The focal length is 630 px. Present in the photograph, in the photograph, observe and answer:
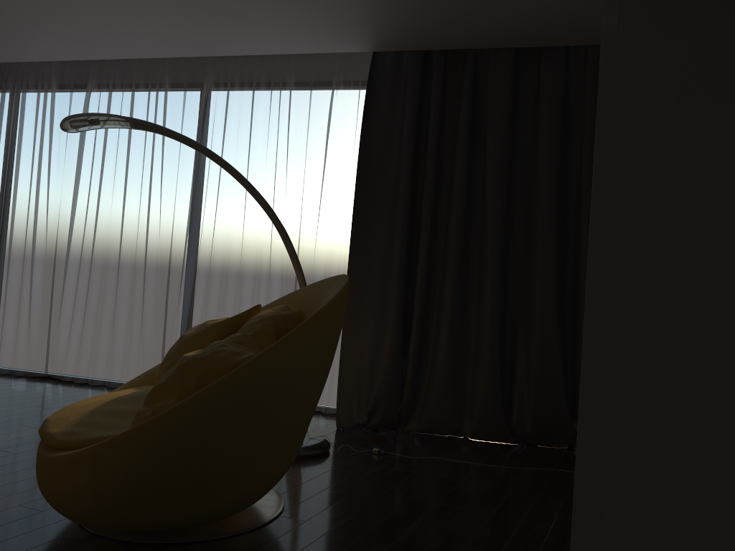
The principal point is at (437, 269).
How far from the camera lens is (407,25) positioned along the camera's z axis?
370 cm

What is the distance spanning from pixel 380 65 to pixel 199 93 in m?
1.67

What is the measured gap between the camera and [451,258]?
409 centimetres

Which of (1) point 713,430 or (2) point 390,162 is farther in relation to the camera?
(2) point 390,162

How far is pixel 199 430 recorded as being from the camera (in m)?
1.93

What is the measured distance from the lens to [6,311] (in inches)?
209

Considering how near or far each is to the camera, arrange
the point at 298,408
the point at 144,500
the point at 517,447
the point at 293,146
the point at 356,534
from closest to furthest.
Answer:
the point at 144,500
the point at 298,408
the point at 356,534
the point at 517,447
the point at 293,146

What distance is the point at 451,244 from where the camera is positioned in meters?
4.09

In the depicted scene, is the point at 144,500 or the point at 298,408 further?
the point at 298,408

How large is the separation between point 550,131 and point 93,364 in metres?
4.01

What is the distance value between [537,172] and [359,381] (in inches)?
70.4

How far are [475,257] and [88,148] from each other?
3444 mm

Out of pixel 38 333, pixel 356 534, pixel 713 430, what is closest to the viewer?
pixel 713 430

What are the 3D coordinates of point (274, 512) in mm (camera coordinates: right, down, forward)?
(-663, 993, 2575)

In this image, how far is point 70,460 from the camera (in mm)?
1934

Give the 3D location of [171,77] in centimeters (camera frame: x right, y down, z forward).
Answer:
(-214, -155, 509)

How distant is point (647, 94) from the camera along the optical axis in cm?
67

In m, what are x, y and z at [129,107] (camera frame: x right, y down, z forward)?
(-2.53, -1.34, 5.20)

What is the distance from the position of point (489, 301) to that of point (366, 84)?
190cm

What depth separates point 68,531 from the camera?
2.28 meters

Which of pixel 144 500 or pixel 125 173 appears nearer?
pixel 144 500

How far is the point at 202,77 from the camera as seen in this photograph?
16.5ft

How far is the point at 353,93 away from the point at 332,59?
307 mm
